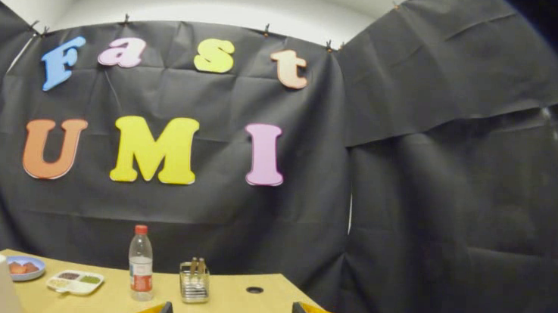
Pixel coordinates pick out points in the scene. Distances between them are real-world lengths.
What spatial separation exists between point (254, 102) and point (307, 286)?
3.318ft

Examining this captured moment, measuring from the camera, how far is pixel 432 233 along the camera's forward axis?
0.64 metres

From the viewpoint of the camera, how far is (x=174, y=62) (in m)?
0.99

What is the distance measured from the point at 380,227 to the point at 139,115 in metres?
1.12

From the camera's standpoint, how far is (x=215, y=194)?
94.1 centimetres

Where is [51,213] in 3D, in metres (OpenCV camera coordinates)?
(-0.904, 0.215, 0.631)

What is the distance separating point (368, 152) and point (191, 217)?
81.5cm

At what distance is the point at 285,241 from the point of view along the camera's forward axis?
100.6 cm

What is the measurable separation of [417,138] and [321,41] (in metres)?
0.93

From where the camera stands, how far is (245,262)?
0.94m

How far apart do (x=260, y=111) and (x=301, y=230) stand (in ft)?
2.10

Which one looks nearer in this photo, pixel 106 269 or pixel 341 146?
pixel 106 269

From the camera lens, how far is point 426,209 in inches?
27.20

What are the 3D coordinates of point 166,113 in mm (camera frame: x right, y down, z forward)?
(-462, -223, 939)

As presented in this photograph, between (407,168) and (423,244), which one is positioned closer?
(423,244)

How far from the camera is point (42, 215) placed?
0.60m

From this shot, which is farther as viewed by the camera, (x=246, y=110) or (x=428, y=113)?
(x=246, y=110)

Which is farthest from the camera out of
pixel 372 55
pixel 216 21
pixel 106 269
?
pixel 216 21

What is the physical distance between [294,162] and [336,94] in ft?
1.61

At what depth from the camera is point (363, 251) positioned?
931 millimetres

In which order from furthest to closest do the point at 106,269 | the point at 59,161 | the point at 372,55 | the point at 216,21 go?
the point at 216,21
the point at 372,55
the point at 59,161
the point at 106,269

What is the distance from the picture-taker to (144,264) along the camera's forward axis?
1.560 feet

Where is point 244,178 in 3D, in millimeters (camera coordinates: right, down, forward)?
(-141, 105, 1004)
